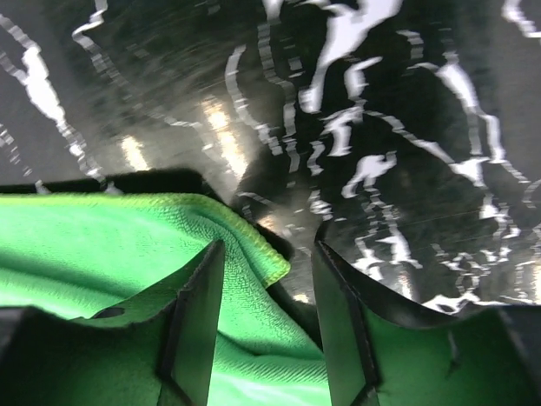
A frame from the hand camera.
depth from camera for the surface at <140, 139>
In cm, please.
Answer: 14.2cm
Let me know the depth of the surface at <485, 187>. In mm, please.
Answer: 124mm
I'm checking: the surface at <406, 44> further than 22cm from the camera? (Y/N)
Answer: N
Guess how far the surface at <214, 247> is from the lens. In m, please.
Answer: 0.134m
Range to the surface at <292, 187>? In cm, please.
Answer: 13.9cm
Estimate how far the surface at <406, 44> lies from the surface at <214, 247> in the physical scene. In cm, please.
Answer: 9.8cm
